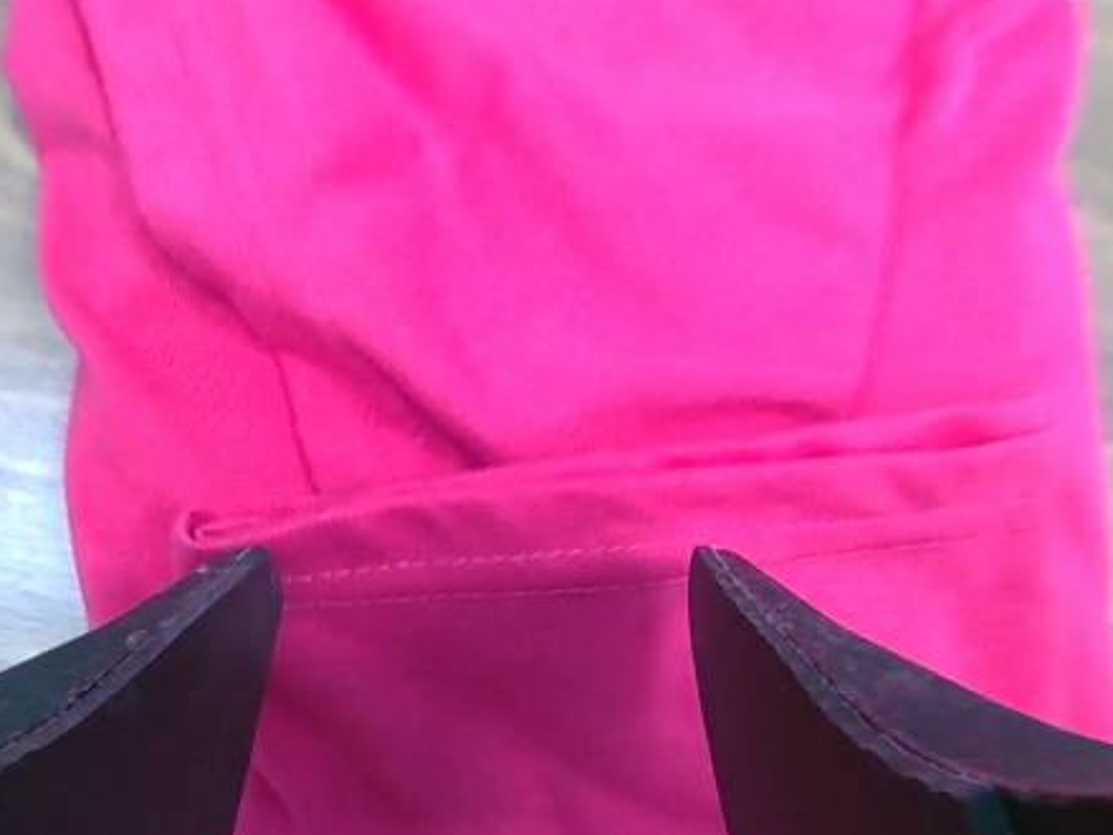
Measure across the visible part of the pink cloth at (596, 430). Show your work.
Physical span ≈ 19.8 cm
Opposite edges: (69, 470), (1091, 393)
Span in pixels = sqrt((1091 - 69)^2 + (470 - 393)^2) = 1025 px
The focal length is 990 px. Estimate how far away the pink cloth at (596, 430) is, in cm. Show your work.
Depth = focal length * physical span / span in pixels = 990 * 19.8 / 1025 = 19.1 cm
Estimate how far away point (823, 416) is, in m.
0.187
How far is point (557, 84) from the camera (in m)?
0.193
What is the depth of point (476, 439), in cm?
17.1
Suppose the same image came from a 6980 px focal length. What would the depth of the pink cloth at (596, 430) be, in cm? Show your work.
Depth = focal length * physical span / span in pixels = 6980 * 19.8 / 1025 = 134.8 cm
